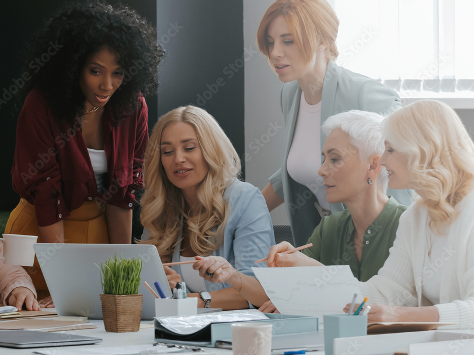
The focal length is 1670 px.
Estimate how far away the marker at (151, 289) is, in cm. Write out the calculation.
Opposite edges: (143, 281), (158, 298)
Real size parallel to the image plane ≈ 6.4 cm
Size in pixels = sqrt((158 - 143)^2 + (298 - 281)^2) = 23 px
Distance = focal length * real size / size in pixels = 1670 * 6.4 / 23 = 464.7 cm
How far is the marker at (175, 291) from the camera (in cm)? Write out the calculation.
Opposite edges: (177, 282), (176, 298)
Real size parallel to the image plane ≈ 4.7 cm
Size in pixels = sqrt((177 - 176)^2 + (298 - 282)^2) = 16 px
Distance = focal length * real size / size in pixels = 1670 * 4.7 / 16 = 490.6 cm
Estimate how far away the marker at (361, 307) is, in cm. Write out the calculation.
Opposite edges: (367, 297), (355, 315)
Real size parallel to the image plane ≈ 5.6 cm
Size in pixels = sqrt((367 - 355)^2 + (315 - 297)^2) = 22 px
Distance = focal length * real size / size in pixels = 1670 * 5.6 / 22 = 425.1 cm
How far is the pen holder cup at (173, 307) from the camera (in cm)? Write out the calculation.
Opposite edges: (155, 308), (197, 306)
Real size parallel to the image plane ≈ 12.0 cm
Size in pixels = sqrt((197 - 155)^2 + (308 - 306)^2) = 42 px
Distance = focal length * real size / size in pixels = 1670 * 12.0 / 42 = 477.1 cm
